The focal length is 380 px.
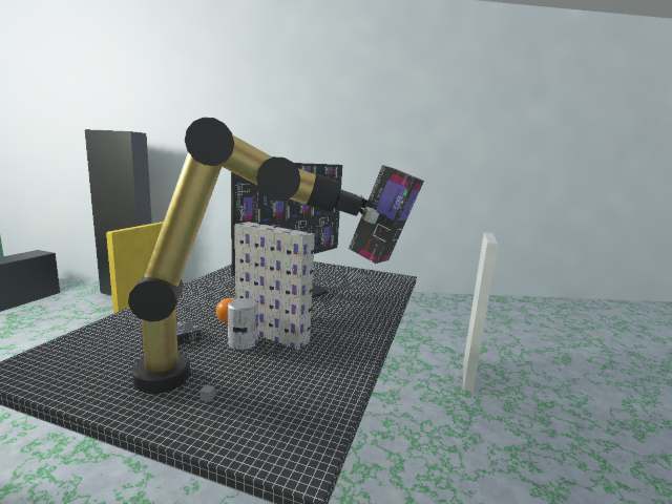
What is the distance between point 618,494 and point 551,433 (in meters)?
0.337

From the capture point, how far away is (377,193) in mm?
780

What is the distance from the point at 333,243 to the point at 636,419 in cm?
183.5

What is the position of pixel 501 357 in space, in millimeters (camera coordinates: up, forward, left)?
(-691, 2456, -1083)

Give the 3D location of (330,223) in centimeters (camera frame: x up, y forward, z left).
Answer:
(11.0, 142.4, 2.2)

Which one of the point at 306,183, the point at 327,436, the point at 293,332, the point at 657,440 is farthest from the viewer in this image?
the point at 657,440

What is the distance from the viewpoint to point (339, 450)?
62.1 centimetres

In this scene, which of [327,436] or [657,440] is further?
[657,440]

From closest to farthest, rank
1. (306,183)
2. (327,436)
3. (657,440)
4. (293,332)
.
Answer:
(327,436) < (306,183) < (293,332) < (657,440)

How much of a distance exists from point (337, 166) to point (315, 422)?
95.1 cm

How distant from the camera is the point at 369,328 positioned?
1084mm

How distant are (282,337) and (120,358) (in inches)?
14.57

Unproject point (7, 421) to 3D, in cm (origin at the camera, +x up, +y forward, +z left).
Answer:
(-73.9, 163.6, 143.1)

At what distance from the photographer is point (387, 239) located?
0.787 metres

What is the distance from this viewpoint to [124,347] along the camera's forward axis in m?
0.901

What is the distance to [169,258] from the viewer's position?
0.699m

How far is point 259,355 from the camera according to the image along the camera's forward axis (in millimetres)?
900

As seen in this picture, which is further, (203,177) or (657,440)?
(657,440)

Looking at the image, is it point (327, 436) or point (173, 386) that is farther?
point (173, 386)

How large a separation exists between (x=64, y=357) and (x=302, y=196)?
0.652 metres

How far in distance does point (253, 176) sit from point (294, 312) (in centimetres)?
36.3

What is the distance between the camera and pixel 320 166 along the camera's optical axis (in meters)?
1.314

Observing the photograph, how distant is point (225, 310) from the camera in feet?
3.366
